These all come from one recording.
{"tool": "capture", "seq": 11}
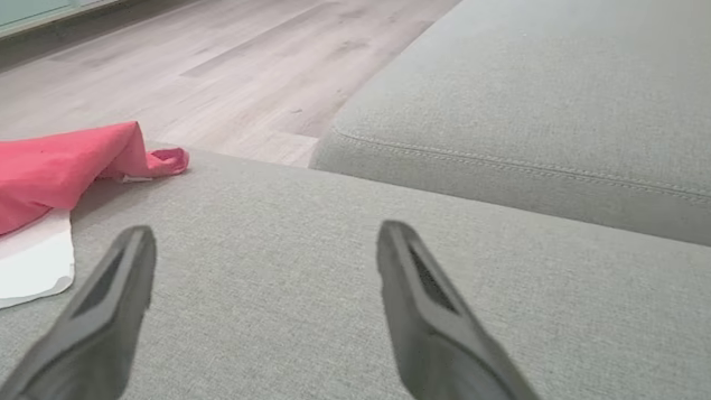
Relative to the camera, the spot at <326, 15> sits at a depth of 262 centimetres.
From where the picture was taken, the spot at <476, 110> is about 66 centimetres away.
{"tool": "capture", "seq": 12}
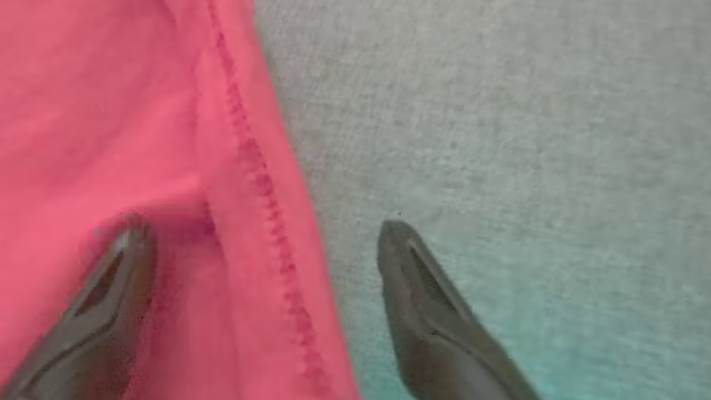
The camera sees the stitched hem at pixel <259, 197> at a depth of 10 centimetres.
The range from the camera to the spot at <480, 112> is 14 centimetres.
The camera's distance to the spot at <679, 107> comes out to 14 centimetres.
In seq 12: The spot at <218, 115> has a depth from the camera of 10 centimetres.
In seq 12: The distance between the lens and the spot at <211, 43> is 11 centimetres.
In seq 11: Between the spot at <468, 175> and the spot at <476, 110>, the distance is 9 centimetres.
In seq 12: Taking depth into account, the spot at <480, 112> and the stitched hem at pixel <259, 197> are 7 centimetres apart.
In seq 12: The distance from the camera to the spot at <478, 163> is 14 centimetres.
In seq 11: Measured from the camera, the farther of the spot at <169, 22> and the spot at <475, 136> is the spot at <169, 22>.
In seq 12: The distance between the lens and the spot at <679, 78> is 15 centimetres.
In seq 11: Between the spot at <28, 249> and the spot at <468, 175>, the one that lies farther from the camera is the spot at <468, 175>.
